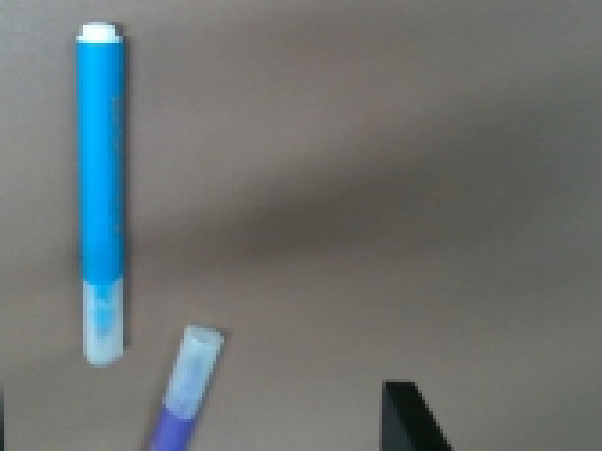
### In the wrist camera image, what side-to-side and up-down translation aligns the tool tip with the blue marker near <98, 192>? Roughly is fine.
Left 4 cm; up 4 cm.

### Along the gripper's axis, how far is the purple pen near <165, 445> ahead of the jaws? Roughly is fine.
10 cm.

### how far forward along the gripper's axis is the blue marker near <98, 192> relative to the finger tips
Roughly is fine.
8 cm.

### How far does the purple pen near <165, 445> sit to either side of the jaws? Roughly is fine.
Left 2 cm.

